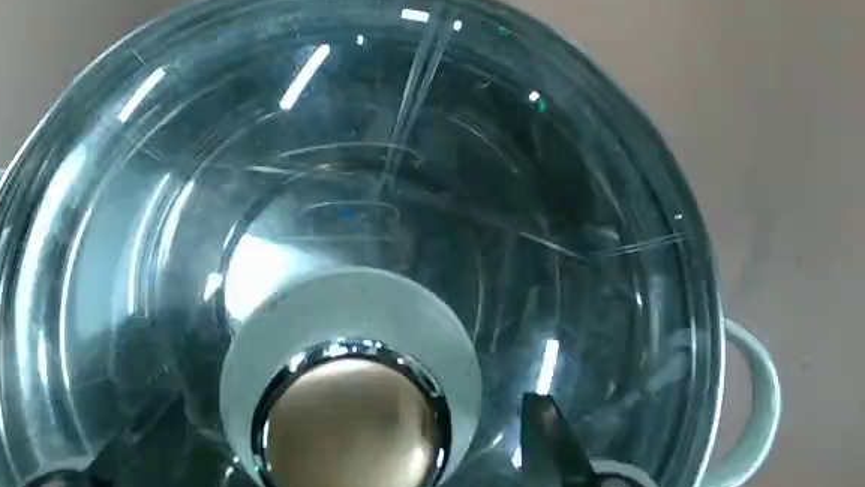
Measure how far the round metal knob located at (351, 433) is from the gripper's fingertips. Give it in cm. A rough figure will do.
3 centimeters.
